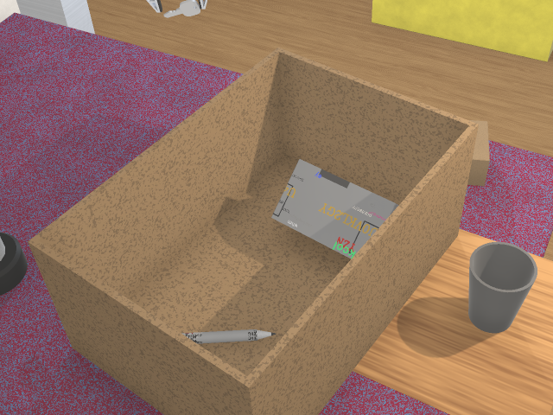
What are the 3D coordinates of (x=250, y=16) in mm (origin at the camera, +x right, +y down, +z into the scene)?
(-103, -747, 2917)

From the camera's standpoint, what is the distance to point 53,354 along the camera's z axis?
0.795 m

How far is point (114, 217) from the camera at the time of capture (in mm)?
756

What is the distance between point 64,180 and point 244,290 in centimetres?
31.6

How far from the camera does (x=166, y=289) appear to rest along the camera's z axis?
0.847 meters

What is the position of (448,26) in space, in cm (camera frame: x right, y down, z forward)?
(62.3, -65.7, 269.9)

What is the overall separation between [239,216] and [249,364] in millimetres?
215

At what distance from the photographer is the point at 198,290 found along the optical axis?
844 millimetres

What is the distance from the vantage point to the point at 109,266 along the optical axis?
78.3cm

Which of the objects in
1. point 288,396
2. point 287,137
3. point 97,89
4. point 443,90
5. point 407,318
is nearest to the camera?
point 288,396

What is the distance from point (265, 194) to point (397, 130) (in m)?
0.200

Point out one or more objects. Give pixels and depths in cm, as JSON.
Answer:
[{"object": "marker", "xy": [227, 335], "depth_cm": 78.5}, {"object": "cup", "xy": [501, 274], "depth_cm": 79.1}]

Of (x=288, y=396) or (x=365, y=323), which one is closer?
(x=288, y=396)

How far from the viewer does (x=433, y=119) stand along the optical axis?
793 millimetres

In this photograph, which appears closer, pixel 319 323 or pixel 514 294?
pixel 319 323

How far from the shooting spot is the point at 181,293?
0.842 m

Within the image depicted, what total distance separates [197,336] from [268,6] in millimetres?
2374

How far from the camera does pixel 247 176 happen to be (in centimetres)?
93.8
